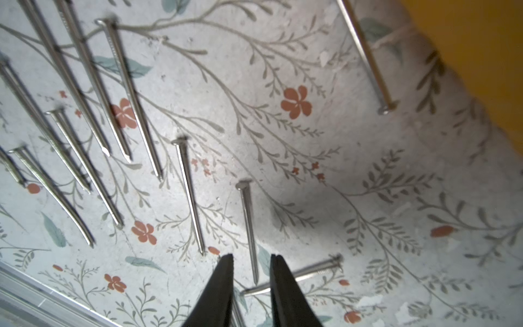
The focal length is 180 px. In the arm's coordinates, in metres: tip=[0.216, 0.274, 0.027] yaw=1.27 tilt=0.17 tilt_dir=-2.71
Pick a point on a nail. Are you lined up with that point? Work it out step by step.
Nail: pixel (242, 186)
Spot straight below the gripper: (258, 235)
Gap right in the image ≈ -0.010 m
Gap up in the image ≈ 0.032 m
Image right, in the arm's axes = (cos(yaw), sin(yaw)) = (cos(1.27), sin(1.27)) = (0.296, 0.955)
Image up, in the arm's axes = (-sin(yaw), cos(yaw)) = (-0.955, 0.296)
Move = gap right · image right + gap up · image up = -0.010 · (0.296, 0.955) + 0.032 · (-0.955, 0.296) = (-0.034, 0.000) m
New position = tip + move = (0.216, 0.274) + (-0.034, 0.000) = (0.182, 0.274) m
Distance to move = √((-0.034)² + 0.000²) = 0.034 m
Lined up (within 0.02 m)? 0.034 ≥ 0.02, so no
